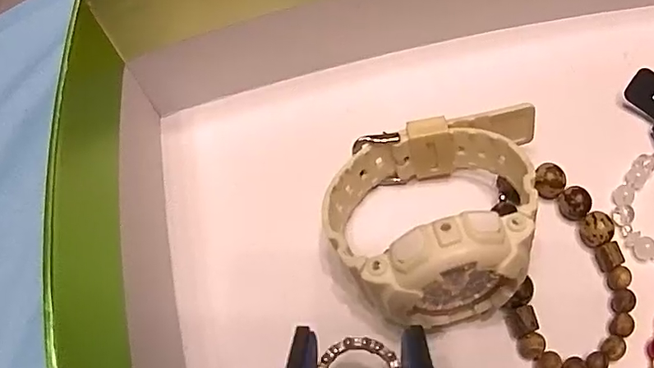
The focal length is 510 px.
[request] Which side of the frame should the arm head for if it wants to touch the cream watch: right or left?
[reply] right
[request] If you read the photo like a line of Hebrew text, does the cream watch come after or before the middle?
[reply] before
